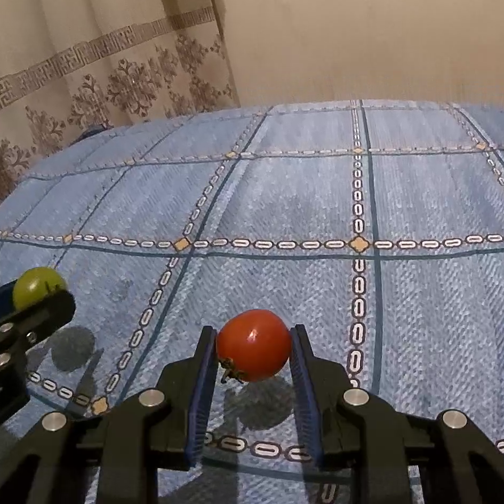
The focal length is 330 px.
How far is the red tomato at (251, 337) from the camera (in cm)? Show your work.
Physical size ≈ 2.5 cm
Opposite edges: (245, 311), (262, 379)
Apparent size = √((262 − 245)² + (379 − 311)²) = 70 px
Distance = focal length × physical size / apparent size = 330 × 2.5 / 70 = 11.8 cm
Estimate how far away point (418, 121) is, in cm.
31.8
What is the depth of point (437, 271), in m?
0.17
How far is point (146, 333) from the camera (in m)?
0.19
